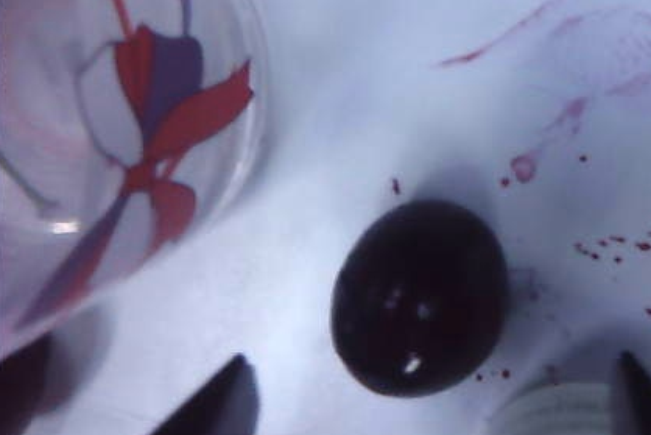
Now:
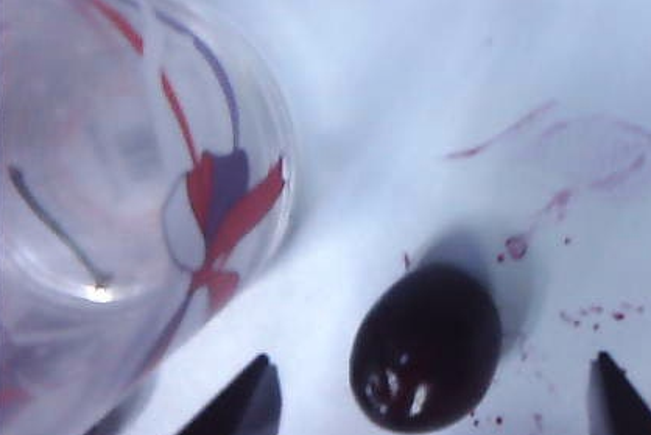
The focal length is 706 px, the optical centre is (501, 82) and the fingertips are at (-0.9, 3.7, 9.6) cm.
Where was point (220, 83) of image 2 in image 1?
out of view
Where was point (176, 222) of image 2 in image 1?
[99, 98]
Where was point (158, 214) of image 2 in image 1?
[72, 83]
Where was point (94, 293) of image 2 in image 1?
out of view
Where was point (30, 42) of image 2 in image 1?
out of view
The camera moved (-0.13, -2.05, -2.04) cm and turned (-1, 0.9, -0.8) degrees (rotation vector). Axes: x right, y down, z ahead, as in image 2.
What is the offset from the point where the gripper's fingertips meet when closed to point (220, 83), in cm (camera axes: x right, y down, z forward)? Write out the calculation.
Match in image 1: out of view, so can't triangulate
Depth ≈ 12.4 cm
Right of the camera = (x − centre x) × depth / focal length = (220 − 501) × 12.4 / 706 = -4.9 cm
Down from the camera = (y − centre y) × depth / focal length = (83 − 82) × 12.4 / 706 = 0.0 cm
From the fingertips = (right, down, depth) − fingertips = (-4.9, 0.0, 12.4) − (-0.9, 3.7, 9.6) = (-4.0, -3.7, 2.8) cm
Between the fingers? no
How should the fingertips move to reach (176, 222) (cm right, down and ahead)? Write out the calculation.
Match in image 1: (99, 98)
Lens distortion: small
Corrected for the turn = (99, 98) rotated by (1, -0.9, 0.8) degrees = (84, 80)
Shift in y = 80 − 222 = -142 px
Pixels from centre = 80 − 82 = -2 px
Depth = (focal length × move down − pixels from centre × move ahead) / shift = (706 × (-2.05) − (-2) × (-2.04)) / (-142) = (-1447.3 − 4.08) / (-142) = -1451.38 / (-142) = 10.2 cm
Right of the camera = (x − centre x) × depth / focal length = (176 − 501) × 10.2 / 706 = -4.7 cm
Down from the camera = (y − centre y) × depth / focal length = (222 − 82) × 10.2 / 706 = 2.0 cm
From the fingertips = (right, down, depth) − fingertips = (-4.7, 2.0, 10.2) − (-0.9, 3.7, 9.6) = (-3.8, -1.7, 0.6) cm
Between the fingers? maybe
